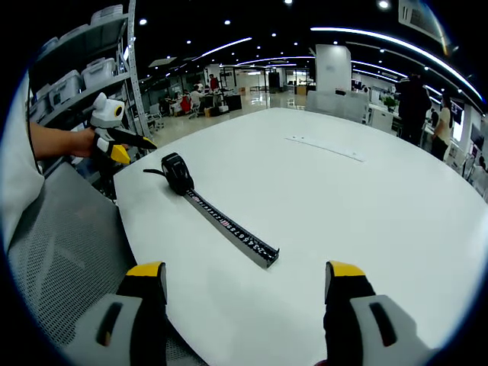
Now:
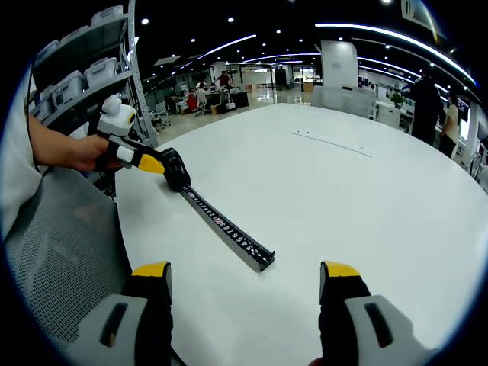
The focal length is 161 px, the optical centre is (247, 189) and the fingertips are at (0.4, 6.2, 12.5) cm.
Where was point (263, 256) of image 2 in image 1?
[268, 253]
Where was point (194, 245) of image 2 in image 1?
[202, 246]
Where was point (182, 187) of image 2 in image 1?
[186, 191]
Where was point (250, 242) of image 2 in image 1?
[256, 241]
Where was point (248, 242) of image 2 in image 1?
[255, 242]
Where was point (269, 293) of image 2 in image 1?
[275, 286]
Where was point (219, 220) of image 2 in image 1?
[225, 223]
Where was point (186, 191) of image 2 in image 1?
[190, 195]
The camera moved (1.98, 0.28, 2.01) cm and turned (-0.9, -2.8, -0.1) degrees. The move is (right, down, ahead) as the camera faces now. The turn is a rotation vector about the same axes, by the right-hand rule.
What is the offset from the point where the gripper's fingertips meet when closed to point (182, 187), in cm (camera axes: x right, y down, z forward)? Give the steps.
In image 1: (186, 191)
Lens distortion: small
With the camera's turn undone = (186, 191) rotated by (0.9, 2.8, 0.1) degrees = (195, 188)
Disparity in x = 195 - 182 = 13 px
Pixels from centre = 195 - 247 = -52 px
Depth = (focal length * move right - pixels from centre * move ahead) / disparity = (161 * 1.98 - (-52) * 2.01) / 13 = (318.78 - (-104.52)) / 13 = 423.3 / 13 = 32.6 cm
Right of the camera: about -13.8 cm
Down from the camera: about -0.3 cm
From the fingertips = (right, down, depth) - fingertips = (-13.8, -0.3, 32.6) - (0.4, 6.2, 12.5) = (-14.2, -6.5, 20.1) cm
Between the fingers? no
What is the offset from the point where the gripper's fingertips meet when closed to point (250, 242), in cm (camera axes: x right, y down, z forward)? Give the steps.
In image 1: (256, 241)
Lens distortion: small
With the camera's turn undone = (256, 241) rotated by (0.9, 2.8, 0.1) degrees = (264, 238)
Disparity in x = 264 - 250 = 14 px
Pixels from centre = 264 - 247 = 17 px
Depth = (focal length * move right - pixels from centre * move ahead) / disparity = (161 * 1.98 - 17 * 2.01) / 14 = (318.78 - 34.17) / 14 = 284.61 / 14 = 20.3 cm
Right of the camera: about 0.5 cm
Down from the camera: about 7.0 cm
From the fingertips = (right, down, depth) - fingertips = (0.5, 7.0, 20.3) - (0.4, 6.2, 12.5) = (0.1, 0.8, 7.8) cm
Between the fingers? no
